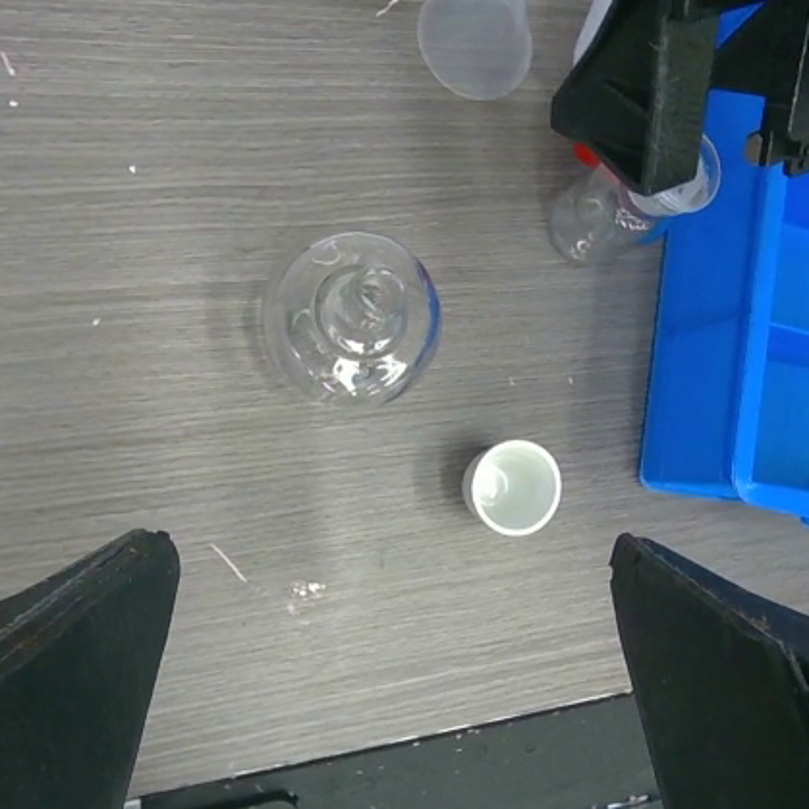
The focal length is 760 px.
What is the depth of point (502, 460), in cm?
36.4
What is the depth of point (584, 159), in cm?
39.9
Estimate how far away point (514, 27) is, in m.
0.401
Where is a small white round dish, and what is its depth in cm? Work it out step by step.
Pixel: (512, 487)
Opposite edges: (511, 441), (511, 535)
Apparent size = 535 - 441 = 94 px
Real size ≈ 4.4 cm
Depth = focal length × real size / apparent size = 760 × 4.4 / 94 = 35.6 cm
